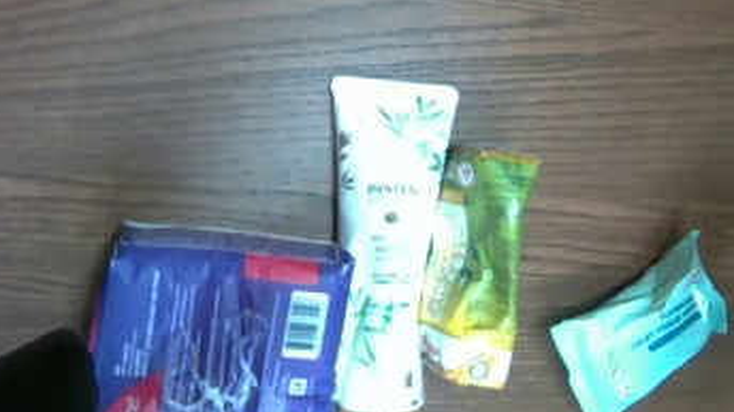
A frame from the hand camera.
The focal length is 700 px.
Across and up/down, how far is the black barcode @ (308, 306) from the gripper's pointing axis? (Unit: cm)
It's 7.0 cm left and 16.6 cm down.
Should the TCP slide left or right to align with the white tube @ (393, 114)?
Looks like left.
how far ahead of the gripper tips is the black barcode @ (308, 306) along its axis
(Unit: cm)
That'd be 20.5 cm.
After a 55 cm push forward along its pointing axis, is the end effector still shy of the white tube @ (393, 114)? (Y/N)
N.
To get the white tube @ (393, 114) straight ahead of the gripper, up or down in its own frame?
Shift down.
